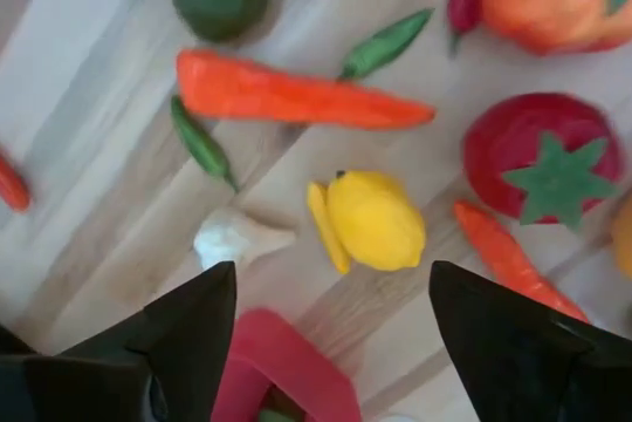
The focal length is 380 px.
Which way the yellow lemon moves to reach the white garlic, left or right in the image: left.
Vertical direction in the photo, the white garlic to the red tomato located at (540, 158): up.
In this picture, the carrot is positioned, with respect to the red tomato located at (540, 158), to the left.
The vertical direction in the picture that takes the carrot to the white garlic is down.
